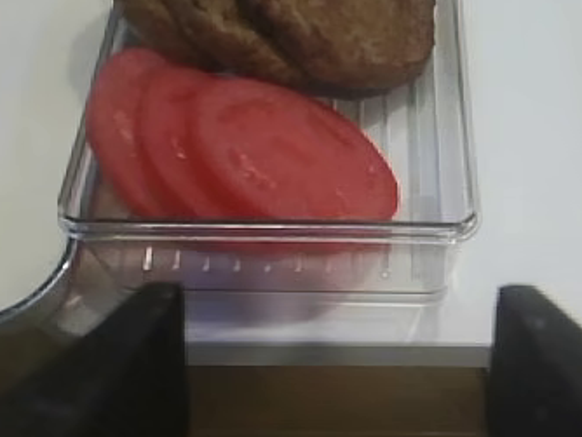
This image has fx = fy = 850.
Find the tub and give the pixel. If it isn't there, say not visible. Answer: (413, 150)
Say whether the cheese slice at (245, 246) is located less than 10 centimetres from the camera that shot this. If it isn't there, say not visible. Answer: not visible
